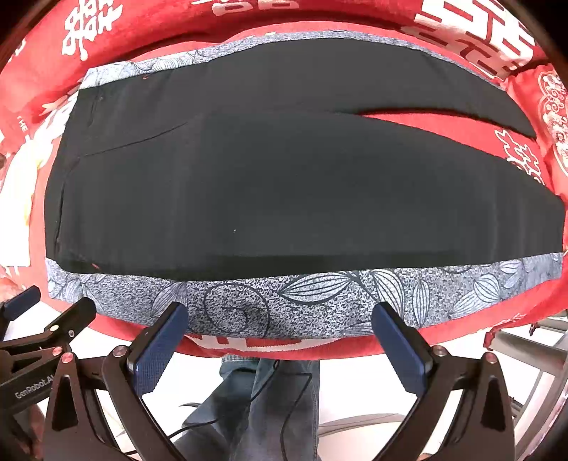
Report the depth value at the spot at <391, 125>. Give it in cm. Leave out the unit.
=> 14.3
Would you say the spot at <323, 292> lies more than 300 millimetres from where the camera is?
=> no
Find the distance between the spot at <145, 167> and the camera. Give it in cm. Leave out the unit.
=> 17.0
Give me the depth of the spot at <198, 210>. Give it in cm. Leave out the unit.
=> 15.9
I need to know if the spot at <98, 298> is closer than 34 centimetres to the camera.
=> yes
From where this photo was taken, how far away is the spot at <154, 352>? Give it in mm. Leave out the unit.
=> 73
